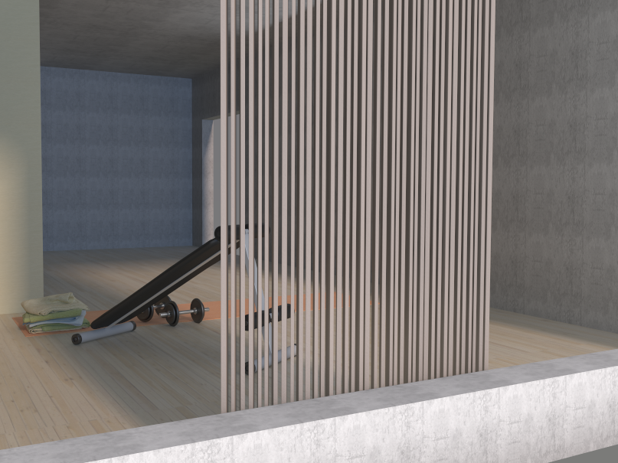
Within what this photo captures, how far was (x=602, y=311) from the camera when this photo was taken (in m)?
4.65

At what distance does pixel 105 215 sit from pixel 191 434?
9157 mm

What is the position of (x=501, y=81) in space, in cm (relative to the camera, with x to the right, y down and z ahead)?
(150, -117, 534)

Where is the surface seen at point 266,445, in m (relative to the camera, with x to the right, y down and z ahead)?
(-0.12, 0.60, 1.92)

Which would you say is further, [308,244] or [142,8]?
[142,8]

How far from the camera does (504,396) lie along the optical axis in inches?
93.7

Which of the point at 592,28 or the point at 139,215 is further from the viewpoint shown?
the point at 139,215

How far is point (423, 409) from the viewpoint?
220cm

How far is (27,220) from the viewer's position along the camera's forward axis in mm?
5041

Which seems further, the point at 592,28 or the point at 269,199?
the point at 269,199

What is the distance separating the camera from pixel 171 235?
11092 mm

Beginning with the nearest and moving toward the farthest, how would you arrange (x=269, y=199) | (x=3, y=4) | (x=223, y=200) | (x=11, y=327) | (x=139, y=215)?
1. (x=223, y=200)
2. (x=11, y=327)
3. (x=3, y=4)
4. (x=269, y=199)
5. (x=139, y=215)

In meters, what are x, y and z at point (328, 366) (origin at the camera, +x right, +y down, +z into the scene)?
(0.07, 0.45, 2.27)

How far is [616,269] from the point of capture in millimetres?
4550

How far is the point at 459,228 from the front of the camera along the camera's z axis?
251 cm

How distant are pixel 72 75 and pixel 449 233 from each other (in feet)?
29.5

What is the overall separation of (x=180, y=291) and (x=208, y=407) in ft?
11.0

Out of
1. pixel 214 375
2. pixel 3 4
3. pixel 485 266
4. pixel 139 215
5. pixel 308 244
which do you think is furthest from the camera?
pixel 139 215

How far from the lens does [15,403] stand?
291 centimetres

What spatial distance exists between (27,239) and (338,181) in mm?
3589

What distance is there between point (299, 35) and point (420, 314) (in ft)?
3.45

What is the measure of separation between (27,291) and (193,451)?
12.3 ft

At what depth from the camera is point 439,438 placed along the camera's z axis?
88.2 inches
